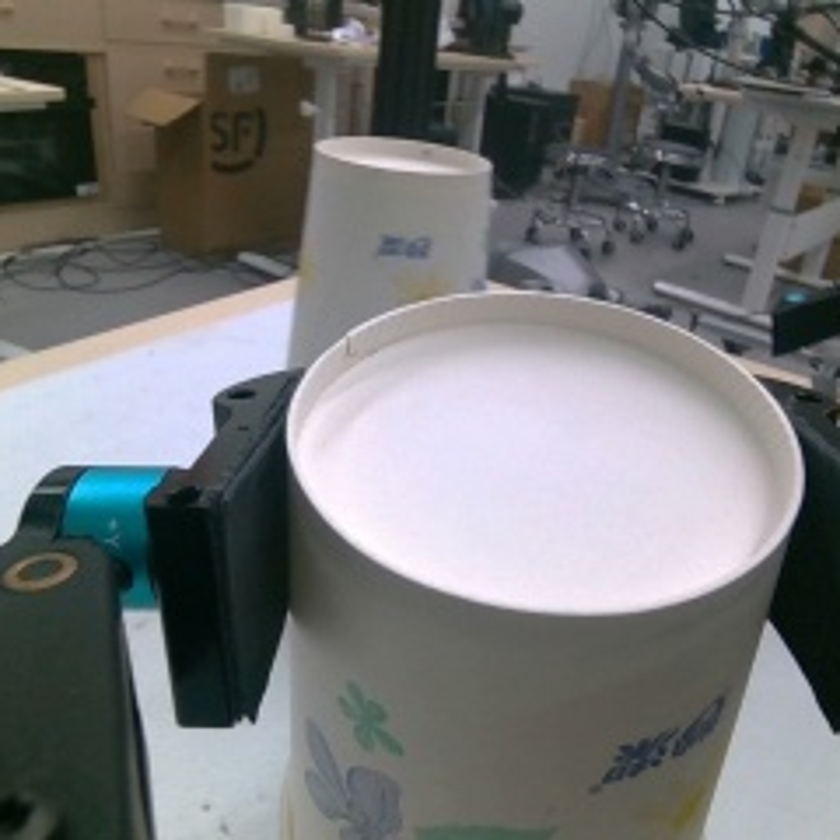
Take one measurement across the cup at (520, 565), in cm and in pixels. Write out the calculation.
Physical span ≈ 5.2 cm
Edges: (287, 564), (777, 568)
Span in pixels = √((777 − 287)² + (568 − 564)²) = 490 px
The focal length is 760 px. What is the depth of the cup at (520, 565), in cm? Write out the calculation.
Distance = focal length × physical span / span in pixels = 760 × 5.2 / 490 = 8.1 cm
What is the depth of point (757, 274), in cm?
259.2
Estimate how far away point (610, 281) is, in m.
2.898
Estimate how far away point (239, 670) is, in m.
0.079
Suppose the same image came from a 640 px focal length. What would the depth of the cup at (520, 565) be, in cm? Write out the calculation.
Distance = focal length × physical span / span in pixels = 640 × 5.2 / 490 = 6.8 cm
